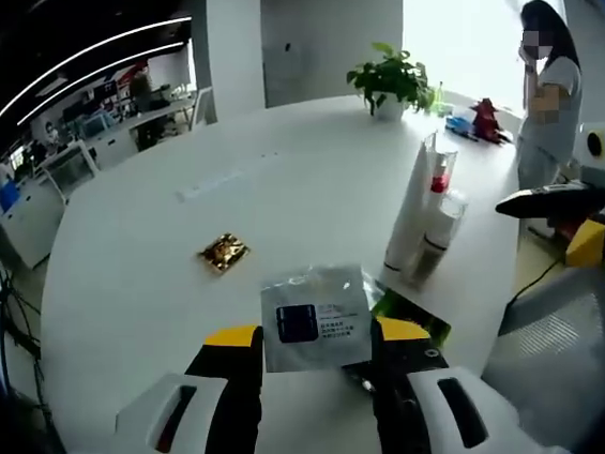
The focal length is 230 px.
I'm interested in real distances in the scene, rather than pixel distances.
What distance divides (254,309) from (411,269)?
0.190 m

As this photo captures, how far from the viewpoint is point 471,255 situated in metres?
0.282

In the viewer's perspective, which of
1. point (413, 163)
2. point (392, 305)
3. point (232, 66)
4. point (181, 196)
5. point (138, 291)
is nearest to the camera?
point (392, 305)

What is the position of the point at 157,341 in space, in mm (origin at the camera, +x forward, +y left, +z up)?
(212, 181, -143)

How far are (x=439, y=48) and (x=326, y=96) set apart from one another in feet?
5.407

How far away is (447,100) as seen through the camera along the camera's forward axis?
163.4 cm

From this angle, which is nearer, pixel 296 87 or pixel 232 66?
pixel 232 66

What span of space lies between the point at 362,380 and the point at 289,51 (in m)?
3.606

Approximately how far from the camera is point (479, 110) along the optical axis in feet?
2.408

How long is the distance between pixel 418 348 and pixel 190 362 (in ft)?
0.778

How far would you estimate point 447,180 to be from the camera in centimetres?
21.0

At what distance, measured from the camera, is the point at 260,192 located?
0.443 m

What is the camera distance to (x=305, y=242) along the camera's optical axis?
0.332m

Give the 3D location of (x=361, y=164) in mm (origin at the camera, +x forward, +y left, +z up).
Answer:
(517, -141, 150)

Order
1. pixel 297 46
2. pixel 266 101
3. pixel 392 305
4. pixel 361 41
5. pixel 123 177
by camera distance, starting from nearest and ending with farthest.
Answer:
pixel 392 305 < pixel 123 177 < pixel 361 41 < pixel 297 46 < pixel 266 101

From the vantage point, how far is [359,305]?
11.6 centimetres

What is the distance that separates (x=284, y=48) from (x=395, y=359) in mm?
3693

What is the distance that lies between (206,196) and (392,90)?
31.63 inches

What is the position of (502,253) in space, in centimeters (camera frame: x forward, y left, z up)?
(27.3, -34.3, -5.0)

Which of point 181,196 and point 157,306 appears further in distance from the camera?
point 181,196

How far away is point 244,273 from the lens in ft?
0.961

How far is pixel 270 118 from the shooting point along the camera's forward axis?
916mm

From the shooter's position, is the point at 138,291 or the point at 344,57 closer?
the point at 138,291
